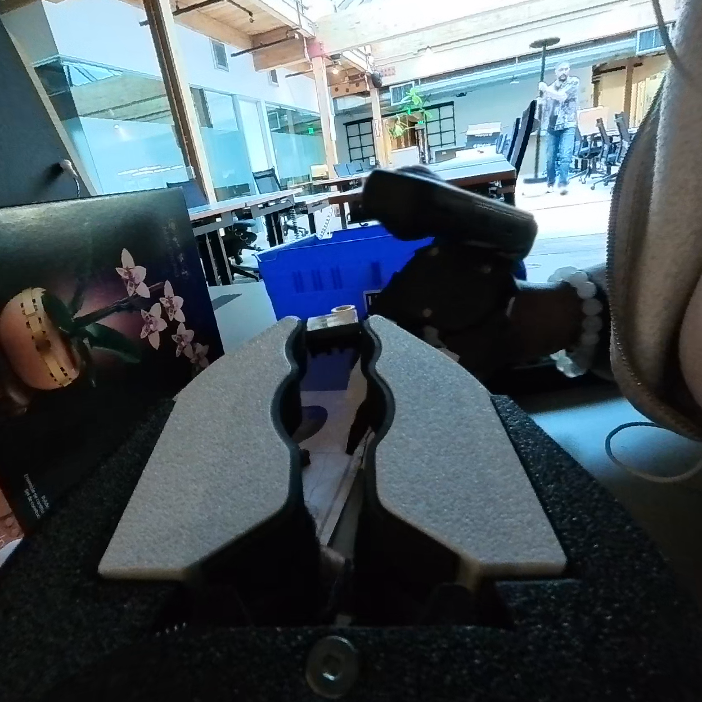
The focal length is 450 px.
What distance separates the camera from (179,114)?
4120 mm

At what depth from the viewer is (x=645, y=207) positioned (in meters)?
0.224

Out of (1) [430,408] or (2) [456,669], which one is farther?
(1) [430,408]

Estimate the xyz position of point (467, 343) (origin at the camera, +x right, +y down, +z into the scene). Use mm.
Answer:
(67, -4, 265)

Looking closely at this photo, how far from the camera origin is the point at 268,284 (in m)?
0.529

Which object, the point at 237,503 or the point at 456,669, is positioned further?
the point at 237,503

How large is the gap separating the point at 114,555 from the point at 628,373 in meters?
0.245

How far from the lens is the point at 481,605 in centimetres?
6.4

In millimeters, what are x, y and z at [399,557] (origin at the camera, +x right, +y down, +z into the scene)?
(8, 32, 71)

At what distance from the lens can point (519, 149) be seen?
7.400ft

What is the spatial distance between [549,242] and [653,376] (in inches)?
136.46

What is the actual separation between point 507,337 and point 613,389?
11.4 centimetres

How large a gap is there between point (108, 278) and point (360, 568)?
0.257 metres

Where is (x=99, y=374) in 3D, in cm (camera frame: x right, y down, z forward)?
(-17.5, 1.7, 30.8)

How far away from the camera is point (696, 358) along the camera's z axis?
0.205 m

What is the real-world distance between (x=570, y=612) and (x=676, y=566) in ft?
0.613

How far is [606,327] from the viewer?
0.951ft

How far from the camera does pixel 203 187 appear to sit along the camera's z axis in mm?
4423

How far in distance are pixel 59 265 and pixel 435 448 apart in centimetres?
29.1

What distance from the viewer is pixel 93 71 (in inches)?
178.95
